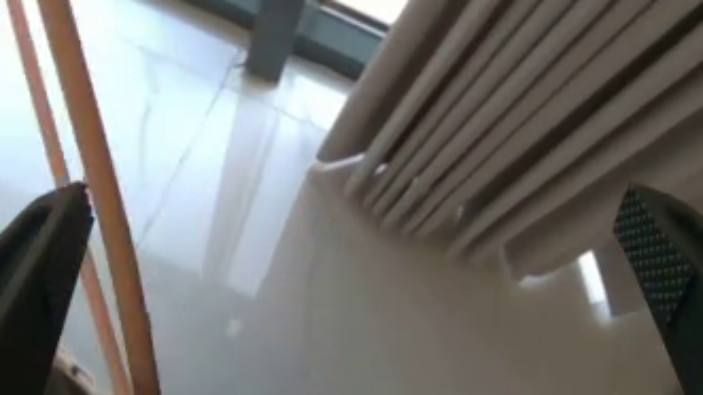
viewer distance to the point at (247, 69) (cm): 116
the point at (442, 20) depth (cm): 84
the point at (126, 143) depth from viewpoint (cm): 107
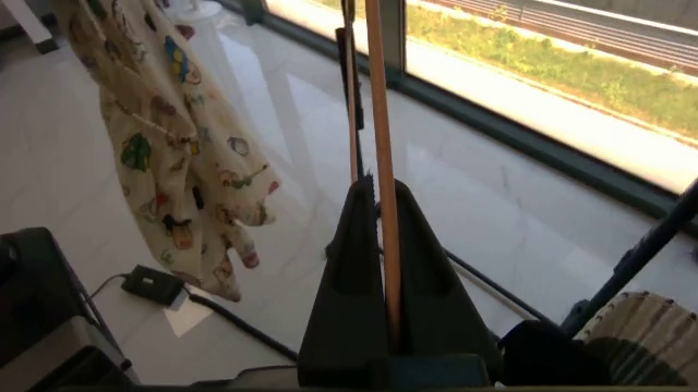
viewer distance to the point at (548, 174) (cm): 125
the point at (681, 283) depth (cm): 98
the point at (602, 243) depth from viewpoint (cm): 108
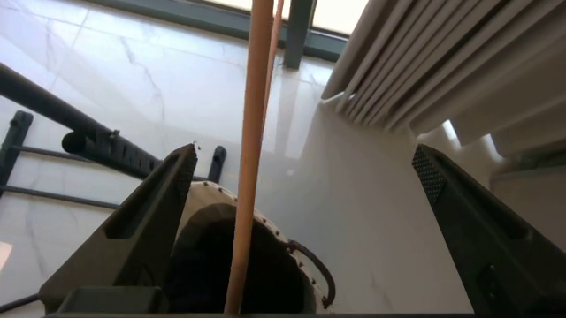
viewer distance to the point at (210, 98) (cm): 104
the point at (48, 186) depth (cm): 103
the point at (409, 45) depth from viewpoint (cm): 73
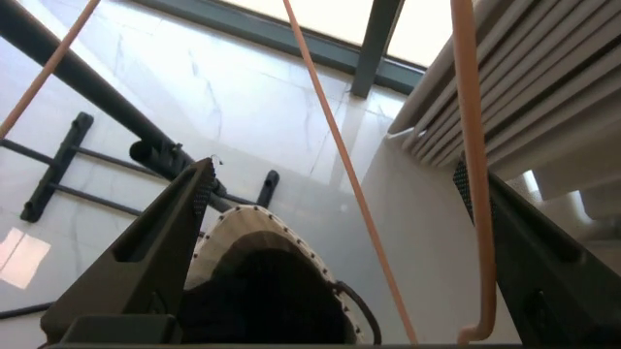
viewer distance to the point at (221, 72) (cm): 110
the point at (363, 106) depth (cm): 114
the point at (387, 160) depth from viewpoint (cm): 112
